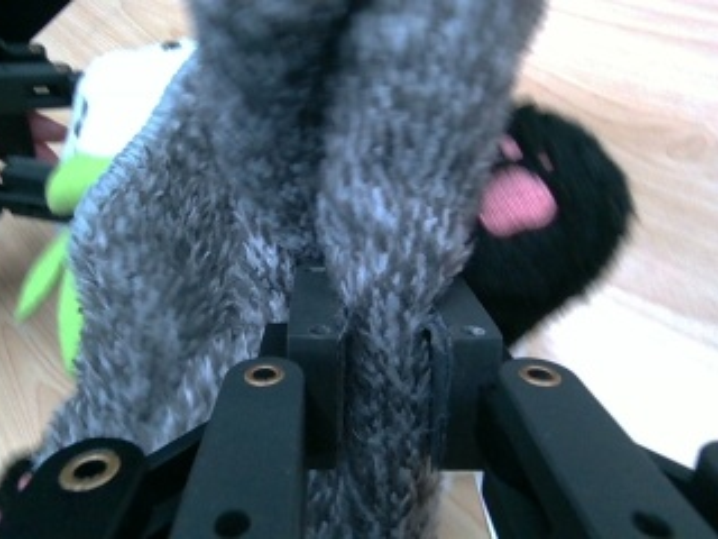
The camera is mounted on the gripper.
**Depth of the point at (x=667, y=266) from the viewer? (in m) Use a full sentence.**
The camera's distance to the point at (x=667, y=266) comes out to 0.191 meters.

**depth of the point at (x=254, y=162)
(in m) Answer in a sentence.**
The estimated depth of the point at (x=254, y=162) from the camera is 0.091 meters.

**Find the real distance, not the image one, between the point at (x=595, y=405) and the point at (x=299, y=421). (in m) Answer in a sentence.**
The vector from the point at (x=595, y=405) to the point at (x=299, y=421) has a length of 0.040 meters.

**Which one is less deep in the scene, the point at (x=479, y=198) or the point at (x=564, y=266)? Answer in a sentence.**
Of the point at (x=479, y=198) and the point at (x=564, y=266), the lower depth value goes to the point at (x=479, y=198).

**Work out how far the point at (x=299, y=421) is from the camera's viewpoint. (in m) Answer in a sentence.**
In camera coordinates, the point at (x=299, y=421) has a depth of 0.063 meters.

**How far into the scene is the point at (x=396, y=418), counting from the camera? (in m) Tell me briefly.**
The point at (x=396, y=418) sits 0.084 meters from the camera.

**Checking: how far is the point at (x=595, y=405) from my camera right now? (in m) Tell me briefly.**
The point at (x=595, y=405) sits 0.067 meters from the camera.

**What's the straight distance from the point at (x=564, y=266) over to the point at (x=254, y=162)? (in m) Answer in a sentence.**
Between the point at (x=564, y=266) and the point at (x=254, y=162), the distance is 0.070 meters.

